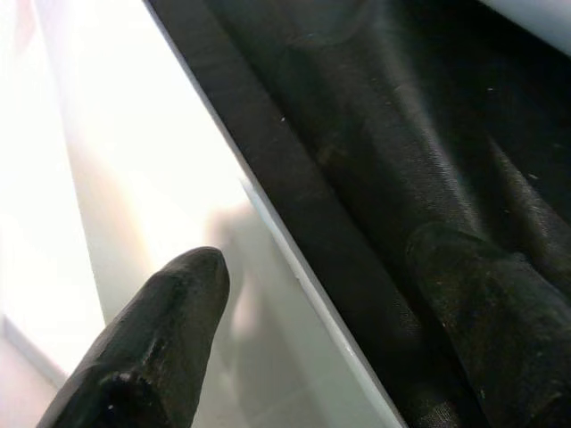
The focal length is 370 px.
Relative to the camera, the point at (368,167) sits at a depth of 12 centimeters.
Measured from the camera, the farther of the point at (457,320) and the point at (278,135) is the point at (278,135).
Measured from the camera, the farther of the point at (401,266) and the point at (251,164) is the point at (251,164).
The picture puts the point at (482,134) at a depth of 11 centimeters.
Measured from the camera, the point at (529,159) is 11 centimeters away.
